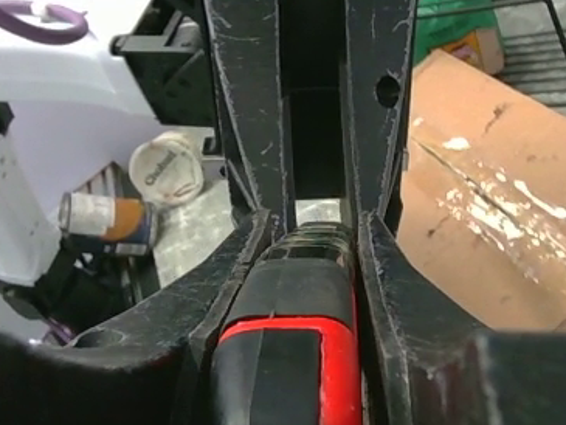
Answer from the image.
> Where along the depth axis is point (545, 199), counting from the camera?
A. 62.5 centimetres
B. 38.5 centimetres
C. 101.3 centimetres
B
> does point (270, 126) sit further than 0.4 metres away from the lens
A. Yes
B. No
B
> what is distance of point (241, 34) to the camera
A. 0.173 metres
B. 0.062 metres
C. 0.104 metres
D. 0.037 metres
A
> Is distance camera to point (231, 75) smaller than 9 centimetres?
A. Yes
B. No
B
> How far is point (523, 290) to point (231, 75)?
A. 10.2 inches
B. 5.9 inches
A
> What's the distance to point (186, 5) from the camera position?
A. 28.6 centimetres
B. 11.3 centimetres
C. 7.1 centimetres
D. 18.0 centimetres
A
